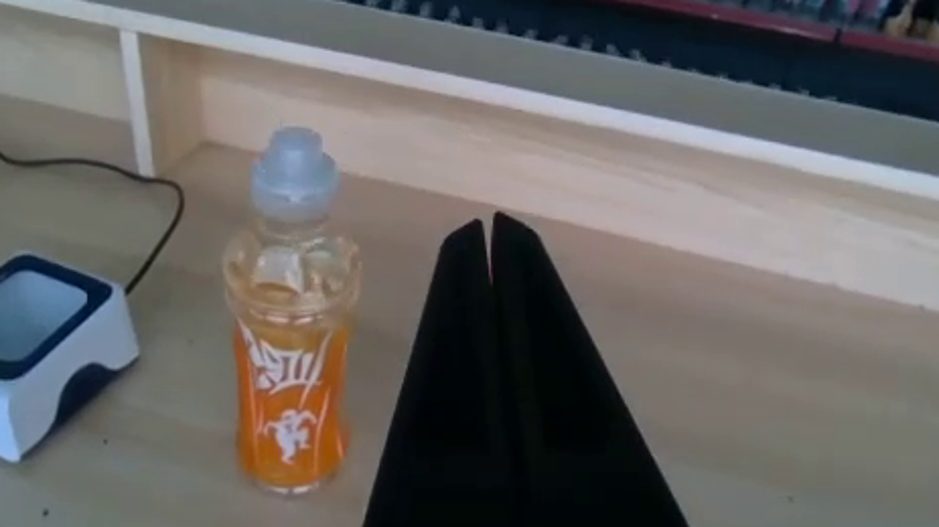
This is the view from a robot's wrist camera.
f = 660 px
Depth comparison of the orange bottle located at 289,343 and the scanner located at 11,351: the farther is the scanner.
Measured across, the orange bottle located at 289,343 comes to 0.057m.
